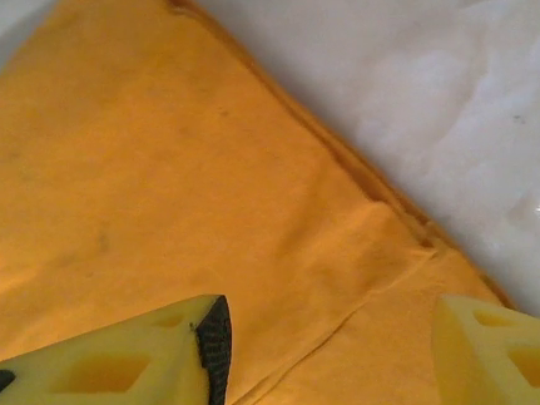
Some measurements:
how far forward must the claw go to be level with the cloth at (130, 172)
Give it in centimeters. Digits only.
7.2
